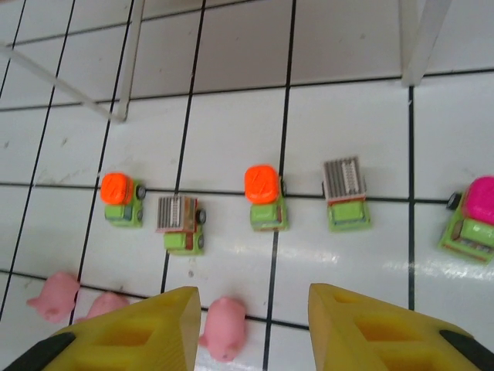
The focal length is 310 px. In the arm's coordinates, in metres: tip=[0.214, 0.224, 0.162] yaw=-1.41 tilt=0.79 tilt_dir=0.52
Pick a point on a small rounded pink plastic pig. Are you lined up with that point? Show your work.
Small rounded pink plastic pig: pixel (224, 336)
Spot straight below the gripper: (319, 282)
Gap right in the picture ≈ -0.068 m
Gap up in the picture ≈ -0.038 m
Picture right, in the arm's axes = (cos(yaw), sin(yaw)) = (cos(-1.41), sin(-1.41)) = (0.160, -0.987)
Picture up, in the arm's axes = (-sin(yaw), cos(yaw)) = (0.987, 0.160)
Move = gap right · picture right + gap up · picture up = -0.068 · (0.160, -0.987) + (-0.038) · (0.987, 0.160) = (-0.048, 0.061) m
Goal = tip + move = (0.214, 0.224) + (-0.048, 0.061) = (0.166, 0.285) m
Length of the move = √((-0.048)² + 0.061²) = 0.078 m
Lined up (within 0.02 m)? 0.078 ≥ 0.02, so no
